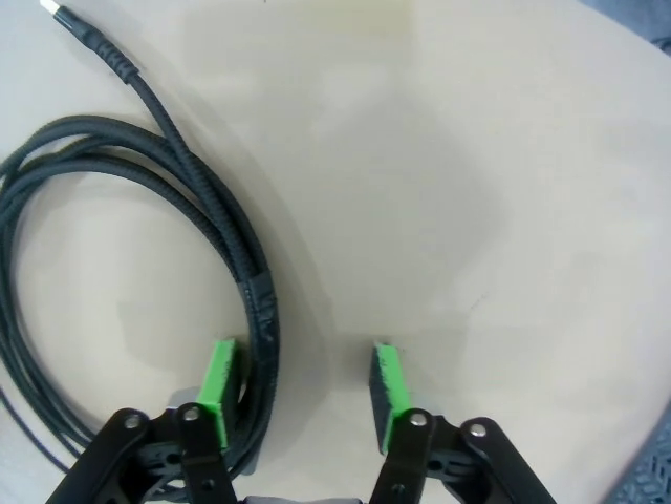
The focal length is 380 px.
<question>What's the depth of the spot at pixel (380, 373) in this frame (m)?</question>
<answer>0.127</answer>
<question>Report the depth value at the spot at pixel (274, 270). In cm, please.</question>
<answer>14.0</answer>
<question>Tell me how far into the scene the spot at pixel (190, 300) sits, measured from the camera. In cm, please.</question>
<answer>14.3</answer>
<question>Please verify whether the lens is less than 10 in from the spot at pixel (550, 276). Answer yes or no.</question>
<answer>Yes.</answer>
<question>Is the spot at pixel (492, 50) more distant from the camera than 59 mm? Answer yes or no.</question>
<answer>Yes.</answer>
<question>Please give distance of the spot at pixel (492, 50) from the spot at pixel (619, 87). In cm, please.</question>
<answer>6.5</answer>
